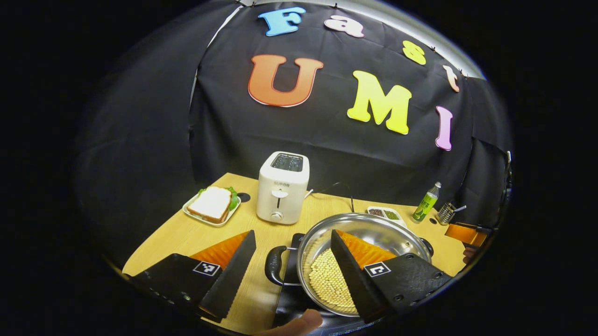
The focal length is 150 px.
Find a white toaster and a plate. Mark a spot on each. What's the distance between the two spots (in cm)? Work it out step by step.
White toaster: pixel (285, 167), depth ≈ 37.2 cm
Plate: pixel (231, 211), depth ≈ 35.5 cm
Difference in the image plane ≈ 19.7 cm
Depth difference = 37.2 − 35.5 = 1.7 cm
Total distance = √(difference in the image plane² + depth difference²) = √(19.7² + 1.7²) = 19.8 cm
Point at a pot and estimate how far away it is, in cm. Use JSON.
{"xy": [368, 227], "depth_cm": 27.8}
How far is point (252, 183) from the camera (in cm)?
54.7
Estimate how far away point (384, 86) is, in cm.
51.7
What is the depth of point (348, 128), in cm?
60.1
